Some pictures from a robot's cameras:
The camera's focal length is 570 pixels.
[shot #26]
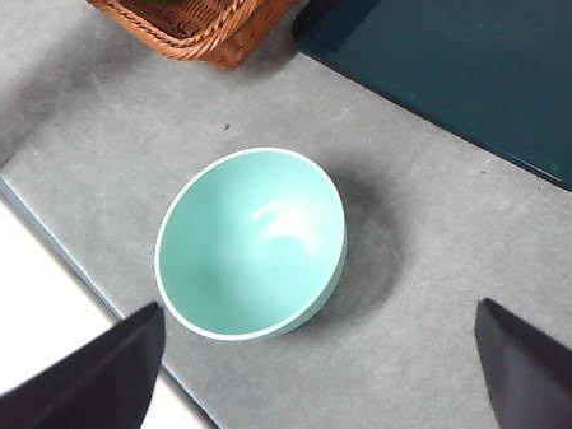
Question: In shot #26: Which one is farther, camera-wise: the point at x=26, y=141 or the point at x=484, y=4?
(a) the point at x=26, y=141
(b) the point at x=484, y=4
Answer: (a)

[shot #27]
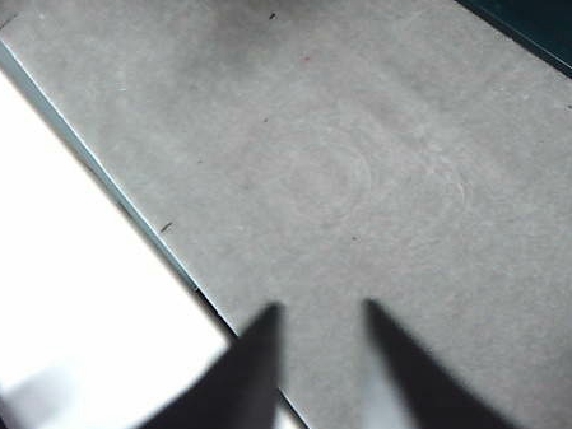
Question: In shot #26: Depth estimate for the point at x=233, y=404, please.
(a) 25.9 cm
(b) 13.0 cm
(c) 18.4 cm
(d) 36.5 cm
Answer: (d)

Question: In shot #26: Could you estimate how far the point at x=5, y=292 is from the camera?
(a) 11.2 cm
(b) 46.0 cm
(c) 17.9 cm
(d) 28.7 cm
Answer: (b)

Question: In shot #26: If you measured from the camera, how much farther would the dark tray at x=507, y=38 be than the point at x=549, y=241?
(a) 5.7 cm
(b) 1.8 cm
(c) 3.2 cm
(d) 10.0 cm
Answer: (a)

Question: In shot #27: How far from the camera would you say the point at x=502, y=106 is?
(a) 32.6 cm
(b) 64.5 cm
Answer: (a)

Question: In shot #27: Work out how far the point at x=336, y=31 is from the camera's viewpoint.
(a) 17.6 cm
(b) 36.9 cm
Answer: (b)

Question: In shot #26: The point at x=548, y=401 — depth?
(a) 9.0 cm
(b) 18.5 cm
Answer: (a)

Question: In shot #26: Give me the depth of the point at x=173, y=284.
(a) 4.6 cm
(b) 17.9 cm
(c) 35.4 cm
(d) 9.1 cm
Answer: (c)

